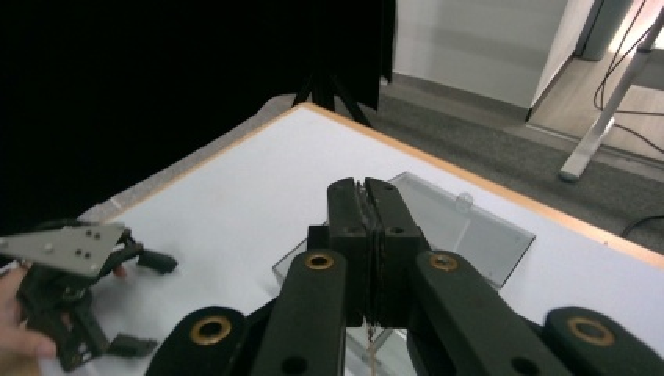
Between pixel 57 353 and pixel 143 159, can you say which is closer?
pixel 57 353

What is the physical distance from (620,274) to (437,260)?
41.4 centimetres

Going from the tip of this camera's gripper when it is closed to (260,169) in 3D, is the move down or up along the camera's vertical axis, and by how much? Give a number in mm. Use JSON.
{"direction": "up", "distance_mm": 34}

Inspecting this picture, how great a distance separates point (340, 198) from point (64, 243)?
292mm

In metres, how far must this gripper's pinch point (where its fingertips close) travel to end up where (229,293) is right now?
0.317

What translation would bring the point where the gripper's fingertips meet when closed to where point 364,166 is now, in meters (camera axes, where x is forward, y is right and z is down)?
(0.409, 0.041, -0.038)

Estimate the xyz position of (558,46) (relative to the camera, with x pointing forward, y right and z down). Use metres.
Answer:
(1.529, 1.027, -0.640)

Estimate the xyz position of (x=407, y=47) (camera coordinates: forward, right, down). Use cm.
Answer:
(186.6, 42.1, -76.9)

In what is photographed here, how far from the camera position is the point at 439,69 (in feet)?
5.944

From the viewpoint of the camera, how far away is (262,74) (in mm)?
1382

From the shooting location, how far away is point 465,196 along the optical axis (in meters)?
0.448

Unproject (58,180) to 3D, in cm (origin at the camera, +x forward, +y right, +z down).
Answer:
(97.7, -78.9, -1.9)

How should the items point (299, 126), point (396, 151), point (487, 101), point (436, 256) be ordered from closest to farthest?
point (436, 256)
point (396, 151)
point (299, 126)
point (487, 101)

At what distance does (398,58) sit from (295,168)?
1.645 meters

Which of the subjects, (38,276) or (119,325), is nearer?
(38,276)

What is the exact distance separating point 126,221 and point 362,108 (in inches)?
60.44

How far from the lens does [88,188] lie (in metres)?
1.057

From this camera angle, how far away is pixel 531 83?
1.532 meters

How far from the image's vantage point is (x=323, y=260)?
0.072 metres

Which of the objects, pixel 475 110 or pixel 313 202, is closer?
pixel 313 202

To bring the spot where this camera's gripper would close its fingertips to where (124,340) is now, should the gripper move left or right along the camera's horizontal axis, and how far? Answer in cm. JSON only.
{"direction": "left", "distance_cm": 20.1}

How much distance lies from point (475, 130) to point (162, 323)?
5.262 ft

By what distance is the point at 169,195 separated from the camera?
50.8cm

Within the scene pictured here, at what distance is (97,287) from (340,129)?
0.416m

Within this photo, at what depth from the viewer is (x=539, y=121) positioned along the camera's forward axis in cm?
163.1

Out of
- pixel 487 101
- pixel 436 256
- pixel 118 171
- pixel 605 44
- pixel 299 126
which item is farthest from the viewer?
pixel 605 44

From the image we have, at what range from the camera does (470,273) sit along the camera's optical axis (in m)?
0.066
